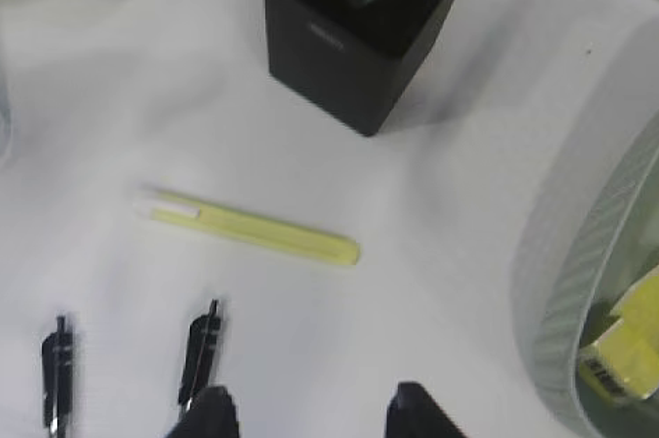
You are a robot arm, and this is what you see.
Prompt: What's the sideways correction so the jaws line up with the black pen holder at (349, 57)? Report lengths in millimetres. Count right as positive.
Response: 24

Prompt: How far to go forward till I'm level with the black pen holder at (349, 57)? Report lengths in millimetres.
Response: 228

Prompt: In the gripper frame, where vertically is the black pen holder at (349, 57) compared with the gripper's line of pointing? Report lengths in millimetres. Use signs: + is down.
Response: -27

